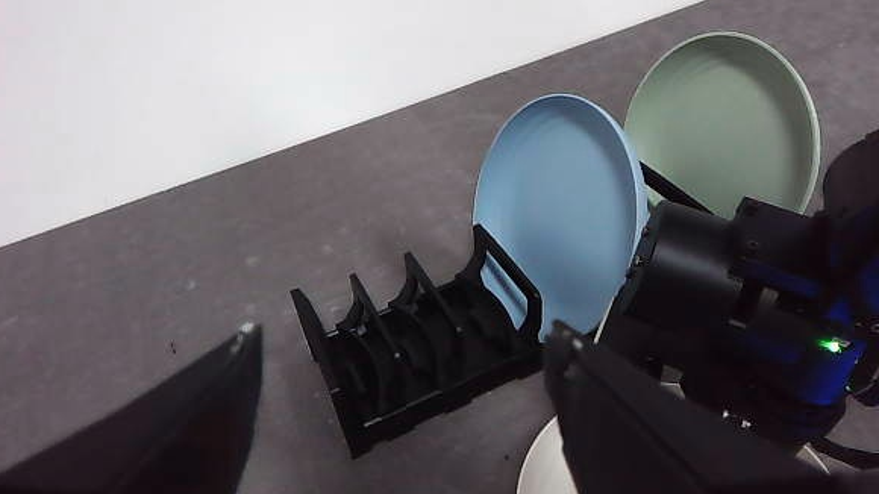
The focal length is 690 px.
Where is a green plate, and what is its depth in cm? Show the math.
Pixel: (722, 118)
Edge pixels: (688, 193), (784, 58)
Span in the image = √((784 - 688)² + (193 - 58)²) = 166 px
Actual span ≈ 13.6 cm
Depth = focal length · actual span / span in the image = 690 · 13.6 / 166 = 56.5 cm
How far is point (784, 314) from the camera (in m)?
0.29
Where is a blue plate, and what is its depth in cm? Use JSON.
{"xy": [561, 194], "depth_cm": 57.2}
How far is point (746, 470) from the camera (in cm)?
7.9
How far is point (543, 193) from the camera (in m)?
0.59
